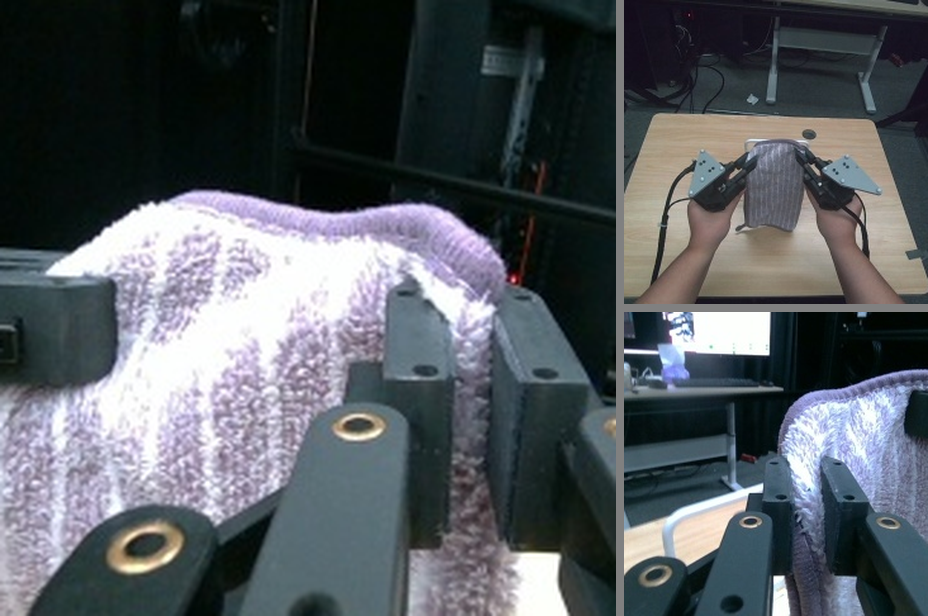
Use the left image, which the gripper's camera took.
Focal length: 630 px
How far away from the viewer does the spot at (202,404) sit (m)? ~0.122 meters
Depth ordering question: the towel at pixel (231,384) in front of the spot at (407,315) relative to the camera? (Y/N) N
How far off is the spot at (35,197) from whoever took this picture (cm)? ~127.0 centimeters
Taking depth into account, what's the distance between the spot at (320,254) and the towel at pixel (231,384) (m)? ~0.032 meters
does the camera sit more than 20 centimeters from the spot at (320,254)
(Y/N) N
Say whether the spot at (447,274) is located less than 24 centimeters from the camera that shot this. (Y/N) Y
